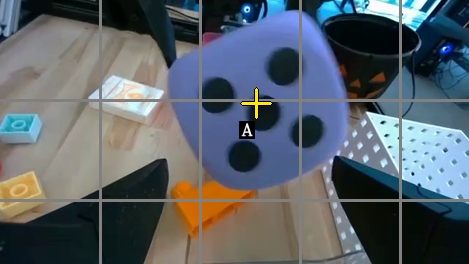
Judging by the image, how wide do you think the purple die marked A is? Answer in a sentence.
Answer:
The width across the purple die marked A works out to 72 mm.
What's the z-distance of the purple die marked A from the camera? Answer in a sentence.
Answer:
Relative to the camera, the purple die marked A sits at a depth of 103 mm.
